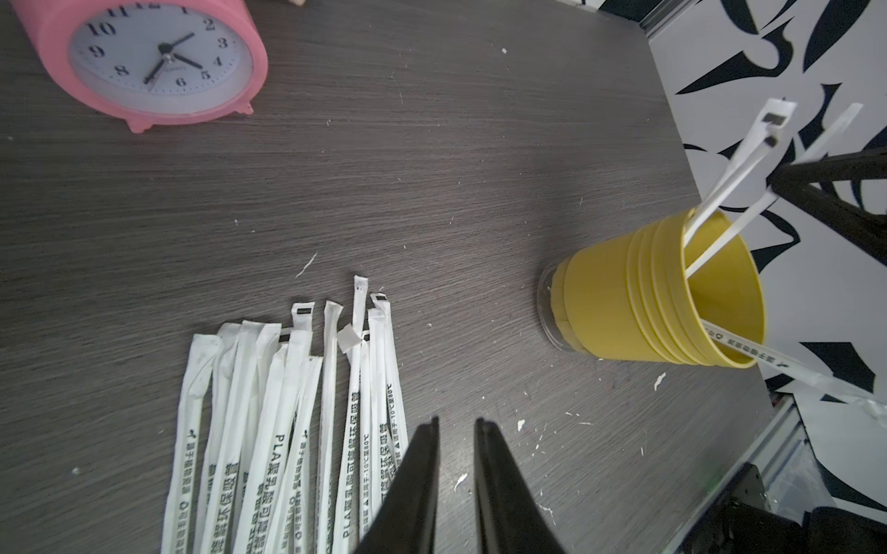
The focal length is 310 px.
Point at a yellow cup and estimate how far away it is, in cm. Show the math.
Pixel: (629, 308)
Edges: (649, 360), (658, 221)
Span in pixels = √((658 - 649)² + (360 - 221)²) = 139 px
True span ≈ 10.7 cm
Depth = focal length · true span / span in pixels = 310 · 10.7 / 139 = 23.9 cm
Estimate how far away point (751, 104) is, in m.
0.55
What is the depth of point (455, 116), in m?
0.35
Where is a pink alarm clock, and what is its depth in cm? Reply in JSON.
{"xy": [161, 64], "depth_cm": 18.4}
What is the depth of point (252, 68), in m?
0.21
